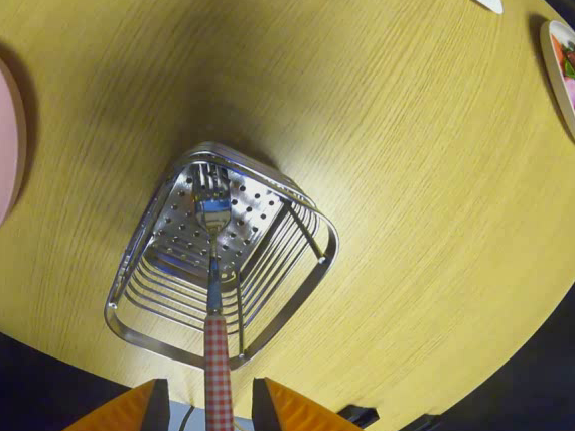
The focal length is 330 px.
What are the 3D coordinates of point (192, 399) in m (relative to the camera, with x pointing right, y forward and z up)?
(-0.090, 0.282, -0.218)

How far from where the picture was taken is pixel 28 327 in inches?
8.87

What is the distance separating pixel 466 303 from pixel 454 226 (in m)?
0.103

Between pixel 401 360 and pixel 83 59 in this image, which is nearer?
pixel 83 59

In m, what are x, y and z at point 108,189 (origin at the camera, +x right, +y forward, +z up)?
(-0.121, 0.203, 0.024)

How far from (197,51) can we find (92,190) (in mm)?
132

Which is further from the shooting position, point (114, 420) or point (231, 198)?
point (231, 198)

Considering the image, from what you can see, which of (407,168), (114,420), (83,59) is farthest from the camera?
(407,168)

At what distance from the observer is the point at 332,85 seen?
208 mm

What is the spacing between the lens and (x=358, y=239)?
24.4 centimetres

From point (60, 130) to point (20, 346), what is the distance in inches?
10.63

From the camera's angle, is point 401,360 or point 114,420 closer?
point 114,420

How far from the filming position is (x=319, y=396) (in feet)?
0.997

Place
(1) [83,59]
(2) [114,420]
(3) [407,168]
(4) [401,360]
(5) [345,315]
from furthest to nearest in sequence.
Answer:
(4) [401,360]
(5) [345,315]
(3) [407,168]
(1) [83,59]
(2) [114,420]

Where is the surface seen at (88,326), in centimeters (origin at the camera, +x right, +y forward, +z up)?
(-17.3, 23.5, -11.0)

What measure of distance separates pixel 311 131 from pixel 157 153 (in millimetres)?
103

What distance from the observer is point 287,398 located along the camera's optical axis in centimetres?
11.2

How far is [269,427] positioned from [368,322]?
0.645 ft

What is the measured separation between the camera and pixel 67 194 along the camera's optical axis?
0.198 metres

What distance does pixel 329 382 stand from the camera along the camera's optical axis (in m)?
0.296

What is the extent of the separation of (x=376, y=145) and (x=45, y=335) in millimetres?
344

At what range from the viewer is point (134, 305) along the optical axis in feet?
0.762

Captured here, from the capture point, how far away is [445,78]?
0.216 m
